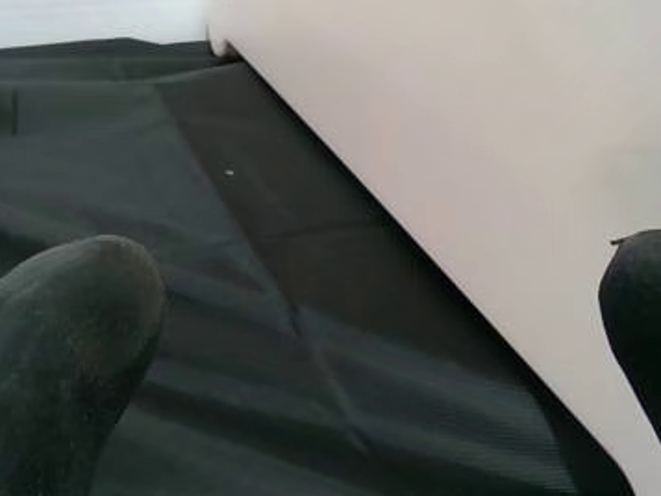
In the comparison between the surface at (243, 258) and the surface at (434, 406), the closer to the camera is the surface at (434, 406).
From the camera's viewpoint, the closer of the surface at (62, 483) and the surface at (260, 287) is the surface at (62, 483).
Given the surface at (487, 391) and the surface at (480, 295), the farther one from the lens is the surface at (480, 295).
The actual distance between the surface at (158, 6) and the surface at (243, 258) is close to 334 millimeters.
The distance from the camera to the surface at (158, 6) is 563 millimeters.
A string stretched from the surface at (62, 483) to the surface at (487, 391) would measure 192 millimeters.
